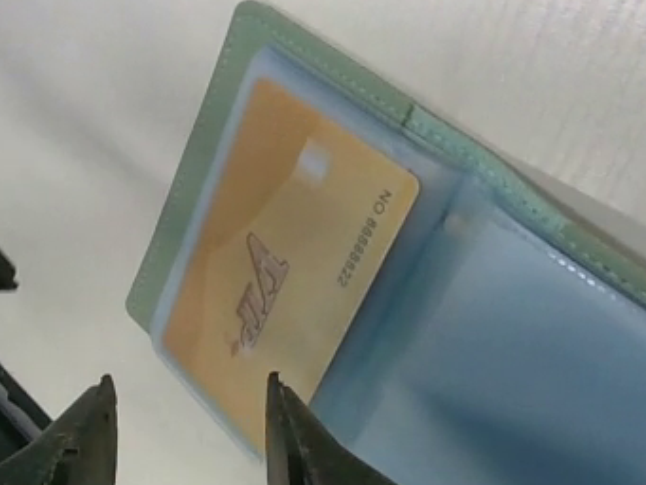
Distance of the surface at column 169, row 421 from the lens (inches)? It's about 9.4 inches away.
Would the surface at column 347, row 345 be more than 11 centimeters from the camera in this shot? Yes
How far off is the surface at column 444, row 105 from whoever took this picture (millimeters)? Estimated at 168 millimeters.
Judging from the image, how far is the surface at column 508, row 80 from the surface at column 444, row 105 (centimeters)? Close to 1.5 centimeters.
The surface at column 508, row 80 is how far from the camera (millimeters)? Close to 159 millimeters.
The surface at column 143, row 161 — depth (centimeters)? I'd say 23.1 centimeters.
